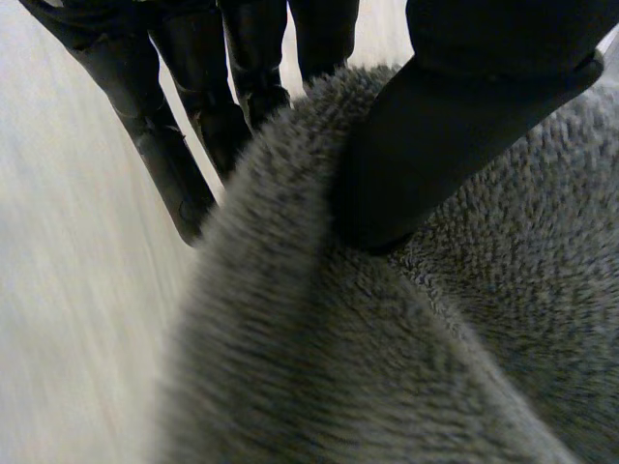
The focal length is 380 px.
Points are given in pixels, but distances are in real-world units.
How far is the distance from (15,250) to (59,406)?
19.6 cm

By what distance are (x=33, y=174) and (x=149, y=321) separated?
0.783ft

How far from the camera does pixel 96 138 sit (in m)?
0.52

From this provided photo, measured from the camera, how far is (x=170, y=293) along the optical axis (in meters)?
0.54

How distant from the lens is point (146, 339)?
51.4 centimetres

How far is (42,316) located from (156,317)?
0.13 m

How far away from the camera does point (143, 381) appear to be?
50.5 cm

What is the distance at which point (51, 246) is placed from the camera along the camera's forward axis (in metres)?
0.48

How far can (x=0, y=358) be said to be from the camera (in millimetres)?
436

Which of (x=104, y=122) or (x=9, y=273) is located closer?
(x=9, y=273)

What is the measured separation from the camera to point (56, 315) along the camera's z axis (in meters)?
0.47

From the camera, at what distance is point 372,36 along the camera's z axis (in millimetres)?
724

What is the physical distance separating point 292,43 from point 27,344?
627mm

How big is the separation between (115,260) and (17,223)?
0.387ft

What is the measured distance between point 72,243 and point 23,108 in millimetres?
182

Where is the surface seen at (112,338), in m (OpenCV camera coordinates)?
(-0.259, 0.136, 0.494)

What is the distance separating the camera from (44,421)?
447 millimetres

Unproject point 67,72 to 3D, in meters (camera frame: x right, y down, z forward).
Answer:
(-0.331, -0.222, 0.512)

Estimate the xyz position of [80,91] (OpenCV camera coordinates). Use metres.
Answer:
(-0.315, -0.198, 0.517)
